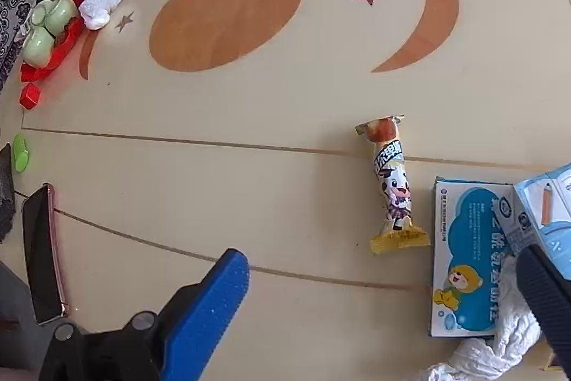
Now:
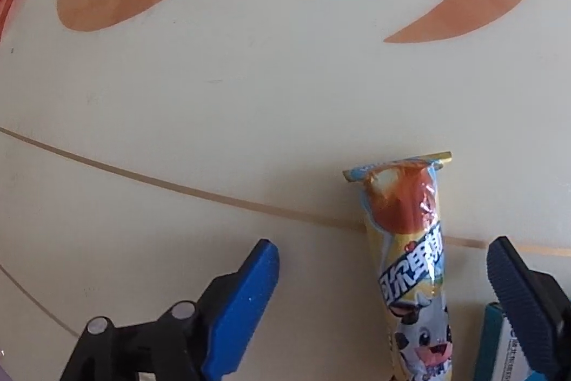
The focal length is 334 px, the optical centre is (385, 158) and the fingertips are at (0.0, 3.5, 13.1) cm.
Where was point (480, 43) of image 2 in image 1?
[421, 67]
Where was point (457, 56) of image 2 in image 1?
[408, 75]
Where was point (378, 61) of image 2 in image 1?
[369, 81]
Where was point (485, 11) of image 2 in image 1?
[422, 51]
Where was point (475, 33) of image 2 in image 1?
[417, 63]
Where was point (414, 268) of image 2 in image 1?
[387, 154]
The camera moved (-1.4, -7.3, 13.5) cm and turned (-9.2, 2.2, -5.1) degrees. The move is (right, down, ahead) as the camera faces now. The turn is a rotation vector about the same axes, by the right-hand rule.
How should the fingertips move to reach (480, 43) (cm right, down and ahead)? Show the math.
In image 1: (421, 67)
Lens distortion: too large to triangulate
Depth by eye ~ 14.3 cm
Right of the camera ~ 4.4 cm
Down from the camera ~ -5.3 cm
From the fingertips = (right, down, depth) - fingertips = (4.4, -5.3, 14.3) - (0.0, 3.5, 13.1) = (4.4, -8.8, 1.2) cm
If I closed now, would that point be between the fingertips? no
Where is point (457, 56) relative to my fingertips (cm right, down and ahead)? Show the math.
In image 1: (408, 75)
Lens distortion: small
Without the rotation = (408, 75) rotated by (9.2, -2.2, 5.1) degrees = (406, 17)
Disparity in x = 406 - 457 = -51 px
Pixels from centre = 406 - 385 = 21 px
Depth = (focal length * move right - pixels from centre * move ahead) / disparity = (334 * (-1.4) - 21 * 13.5) / (-51) = (-467.6 - 283.5) / (-51) = -751.1 / (-51) = 14.7 cm
Right of the camera ~ 3.4 cm
Down from the camera ~ -4.8 cm
From the fingertips = (right, down, depth) - fingertips = (3.4, -4.8, 14.7) - (0.0, 3.5, 13.1) = (3.4, -8.3, 1.6) cm
If I closed now, would that point be between the fingertips? no
